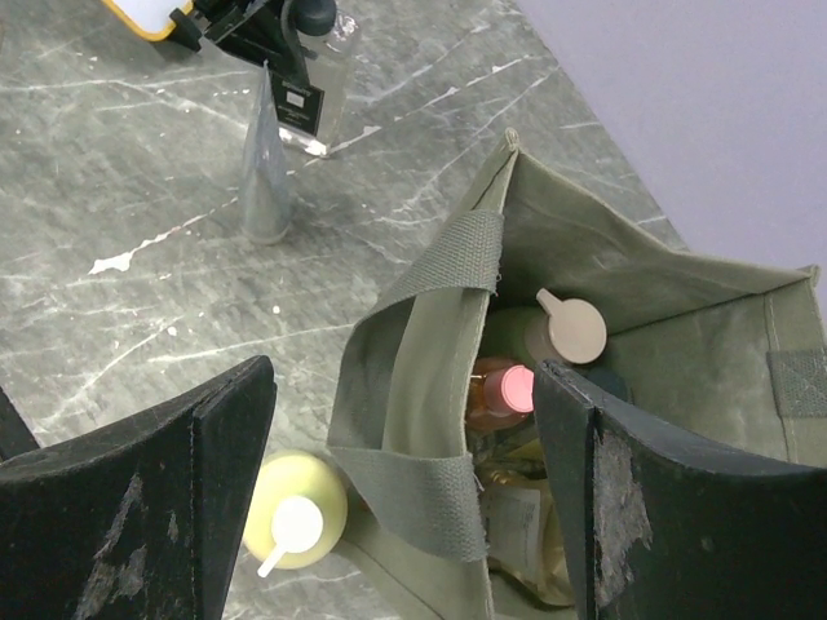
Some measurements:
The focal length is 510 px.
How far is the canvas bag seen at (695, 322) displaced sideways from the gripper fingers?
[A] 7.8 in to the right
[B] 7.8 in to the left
A
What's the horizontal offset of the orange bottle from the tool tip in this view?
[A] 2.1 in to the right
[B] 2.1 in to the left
A
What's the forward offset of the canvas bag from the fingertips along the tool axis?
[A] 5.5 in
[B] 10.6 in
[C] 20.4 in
A
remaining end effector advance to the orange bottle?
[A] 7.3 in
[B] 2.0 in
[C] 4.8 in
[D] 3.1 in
D
